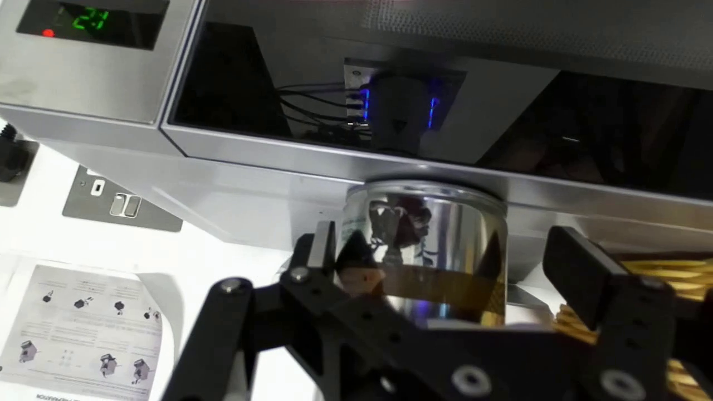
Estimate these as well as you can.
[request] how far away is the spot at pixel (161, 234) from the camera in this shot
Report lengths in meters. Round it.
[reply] About 0.44 meters
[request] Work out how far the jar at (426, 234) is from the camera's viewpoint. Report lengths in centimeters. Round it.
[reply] About 14 centimeters
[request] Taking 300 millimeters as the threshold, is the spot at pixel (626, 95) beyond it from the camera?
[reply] No
